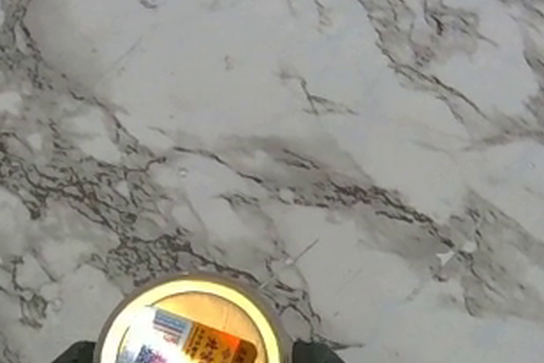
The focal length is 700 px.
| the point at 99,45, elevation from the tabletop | 0.0 cm |
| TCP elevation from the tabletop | 8.2 cm |
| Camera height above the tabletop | 22.7 cm |
